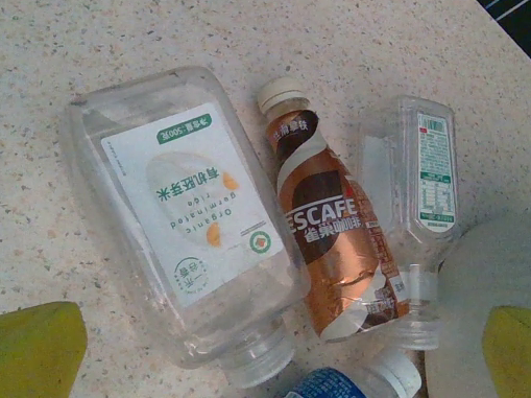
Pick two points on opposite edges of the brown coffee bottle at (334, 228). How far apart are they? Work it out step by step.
Real size ≈ 16.0 cm
Endpoints: (286, 77), (366, 329)
Apparent size = √((366 − 286)² + (329 − 77)²) = 264 px
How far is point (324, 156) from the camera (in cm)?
24.8
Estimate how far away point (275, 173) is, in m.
0.278
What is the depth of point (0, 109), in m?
0.218
